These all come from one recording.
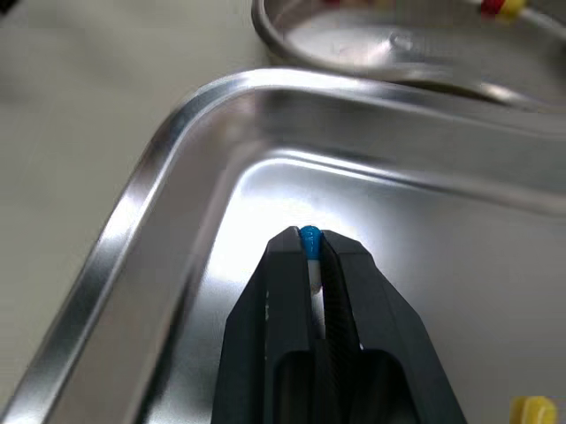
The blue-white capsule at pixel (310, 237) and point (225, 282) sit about 0.036 meters from each other.
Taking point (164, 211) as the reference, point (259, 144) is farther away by 0.029 meters.
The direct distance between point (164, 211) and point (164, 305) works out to 0.031 meters.
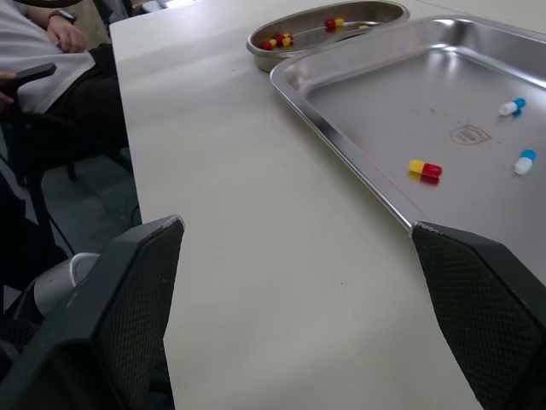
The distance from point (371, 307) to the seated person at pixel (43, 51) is 1.153 meters.
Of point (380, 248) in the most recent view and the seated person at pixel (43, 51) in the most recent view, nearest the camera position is point (380, 248) in the most recent view.
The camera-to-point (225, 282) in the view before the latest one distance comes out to 0.118 meters.
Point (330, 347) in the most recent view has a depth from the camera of 0.144 meters.
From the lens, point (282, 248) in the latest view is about 0.183 meters away.
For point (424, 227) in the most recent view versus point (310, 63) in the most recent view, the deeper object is point (310, 63) in the most recent view.
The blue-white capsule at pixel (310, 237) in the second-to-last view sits 0.101 meters from the camera.
